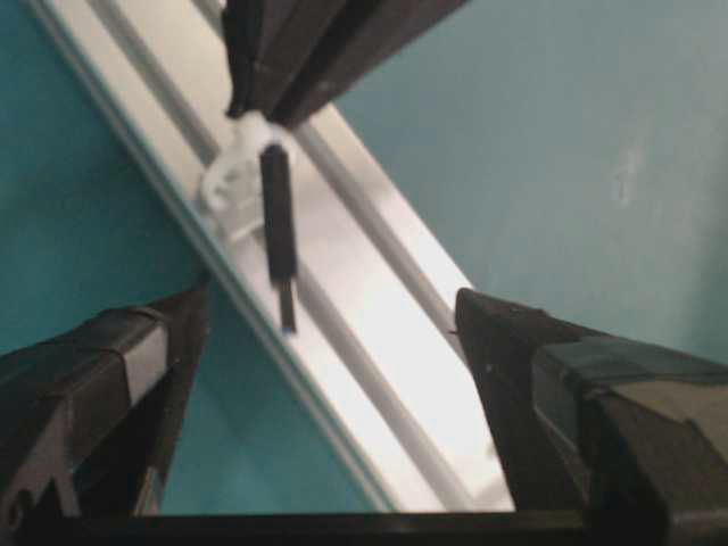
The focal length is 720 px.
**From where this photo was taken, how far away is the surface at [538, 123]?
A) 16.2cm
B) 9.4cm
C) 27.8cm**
C)

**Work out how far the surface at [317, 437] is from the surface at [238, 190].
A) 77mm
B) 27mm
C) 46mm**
A)

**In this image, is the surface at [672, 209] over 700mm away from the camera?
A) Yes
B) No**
B)

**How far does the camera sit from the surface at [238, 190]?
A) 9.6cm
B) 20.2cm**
B)

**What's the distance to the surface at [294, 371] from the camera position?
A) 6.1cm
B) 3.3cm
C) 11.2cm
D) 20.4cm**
D)

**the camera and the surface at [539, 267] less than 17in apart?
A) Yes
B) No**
A)

